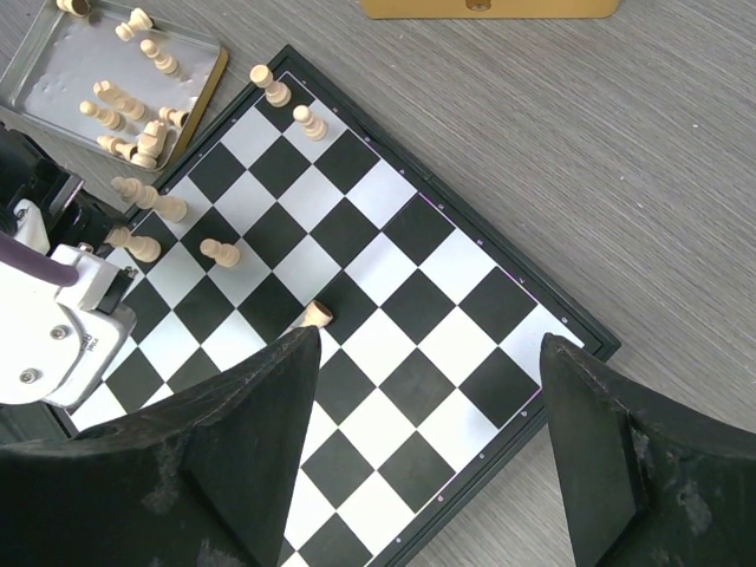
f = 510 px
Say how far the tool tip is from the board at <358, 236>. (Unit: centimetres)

~20.2 centimetres

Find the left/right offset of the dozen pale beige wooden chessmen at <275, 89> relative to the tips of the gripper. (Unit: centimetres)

11.1 centimetres left

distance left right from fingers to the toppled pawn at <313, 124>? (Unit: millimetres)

82 millimetres left

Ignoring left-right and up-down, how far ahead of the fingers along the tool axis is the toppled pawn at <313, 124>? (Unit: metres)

~0.225 metres

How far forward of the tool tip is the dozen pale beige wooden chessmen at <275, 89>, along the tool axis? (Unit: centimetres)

~25.3 centimetres

